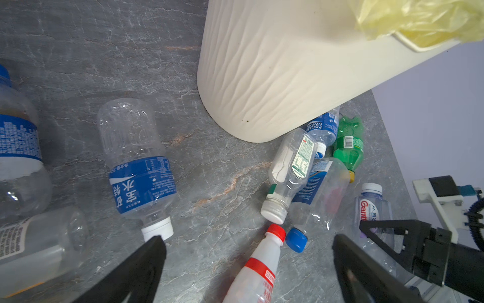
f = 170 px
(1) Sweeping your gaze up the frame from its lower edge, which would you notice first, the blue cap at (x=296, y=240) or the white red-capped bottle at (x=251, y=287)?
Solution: the white red-capped bottle
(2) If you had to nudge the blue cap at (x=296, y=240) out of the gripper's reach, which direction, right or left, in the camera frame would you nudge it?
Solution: right
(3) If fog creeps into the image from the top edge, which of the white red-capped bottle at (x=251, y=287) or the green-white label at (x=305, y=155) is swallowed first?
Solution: the green-white label
